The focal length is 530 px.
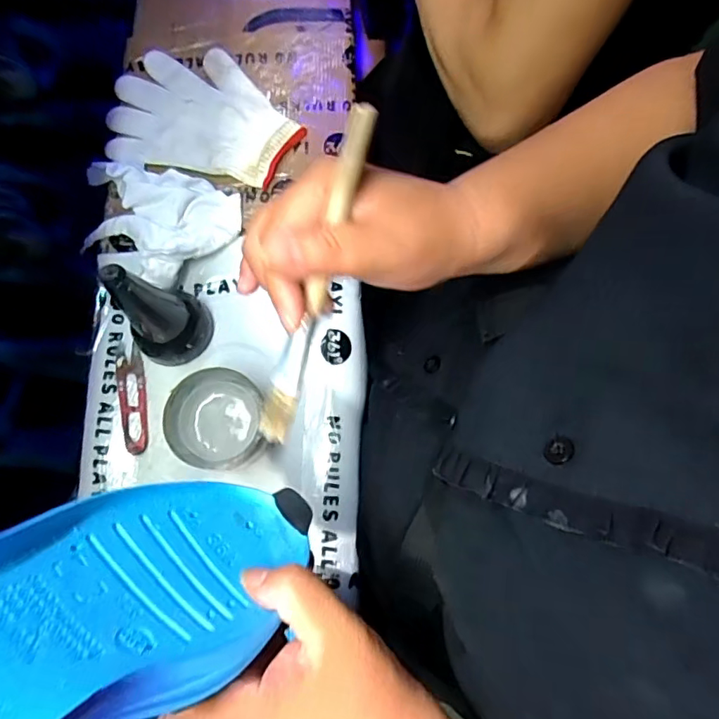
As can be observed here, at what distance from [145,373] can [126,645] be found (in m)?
0.324

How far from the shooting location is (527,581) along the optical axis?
0.684 ft

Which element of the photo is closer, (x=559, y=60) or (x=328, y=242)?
(x=328, y=242)

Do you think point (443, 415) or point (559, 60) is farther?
point (559, 60)

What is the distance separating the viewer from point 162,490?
0.265 m

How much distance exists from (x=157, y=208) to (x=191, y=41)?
21.6cm

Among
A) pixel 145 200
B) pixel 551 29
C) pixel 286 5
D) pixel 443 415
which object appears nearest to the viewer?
pixel 443 415

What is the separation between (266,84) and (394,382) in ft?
1.281

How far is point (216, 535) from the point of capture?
0.268m

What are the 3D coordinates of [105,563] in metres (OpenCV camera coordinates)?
(-0.106, 0.085, 0.220)

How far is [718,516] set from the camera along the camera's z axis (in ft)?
0.570

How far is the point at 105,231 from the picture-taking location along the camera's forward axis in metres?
0.516

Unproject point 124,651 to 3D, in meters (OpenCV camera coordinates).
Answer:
(-0.086, 0.106, 0.192)

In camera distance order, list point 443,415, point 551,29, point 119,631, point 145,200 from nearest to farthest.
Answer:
point 119,631, point 443,415, point 551,29, point 145,200

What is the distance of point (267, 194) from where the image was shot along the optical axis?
0.535 metres

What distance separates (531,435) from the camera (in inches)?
8.91

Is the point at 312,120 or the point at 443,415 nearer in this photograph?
the point at 443,415

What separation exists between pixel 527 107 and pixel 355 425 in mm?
312

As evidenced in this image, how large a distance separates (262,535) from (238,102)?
46.2 cm

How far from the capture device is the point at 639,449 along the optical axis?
0.197 meters

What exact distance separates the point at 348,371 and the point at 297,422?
67mm

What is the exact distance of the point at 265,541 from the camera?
279 mm

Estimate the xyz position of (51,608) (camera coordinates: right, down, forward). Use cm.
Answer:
(-11.1, 9.0, 18.9)
